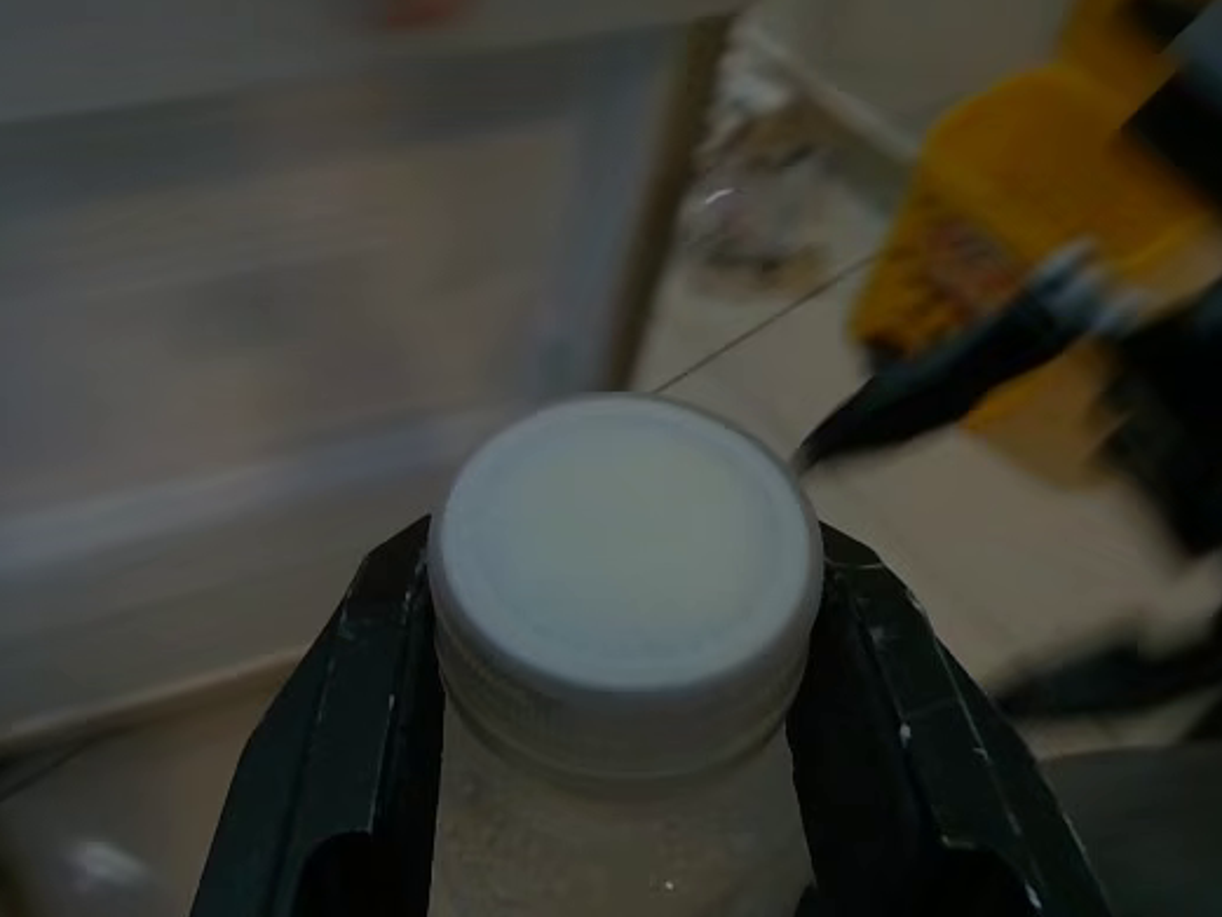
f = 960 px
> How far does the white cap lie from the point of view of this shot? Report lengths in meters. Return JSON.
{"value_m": 0.083}
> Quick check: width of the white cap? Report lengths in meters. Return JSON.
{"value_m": 0.033}
